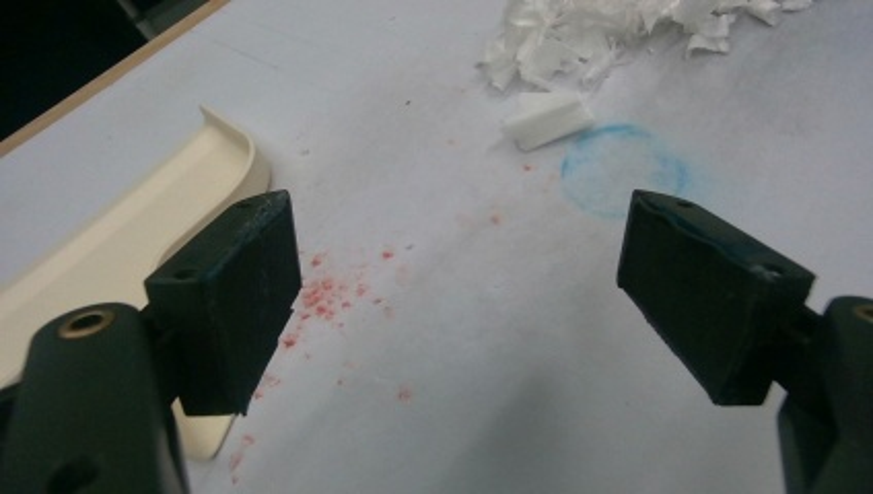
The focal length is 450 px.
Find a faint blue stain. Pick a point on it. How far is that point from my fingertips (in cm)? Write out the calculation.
Where the fingertips would meet: at (456, 227), depth ≈ 10.8 cm
Faint blue stain: at (620, 159), depth ≈ 17.9 cm
Forward = object depth − fingertip depth = 17.9 − 10.8 = 7.1 cm
Right of the fingertips ≈ 6.9 cm
Down from the fingertips ≈ -3.1 cm
Straight-line distance = √(forward² + right² + down²) = √(7.1² + 6.9² + (-3.1)²) = 10.4 cm
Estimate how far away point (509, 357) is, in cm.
14.6
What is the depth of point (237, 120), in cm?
27.8
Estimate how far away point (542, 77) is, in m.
0.22
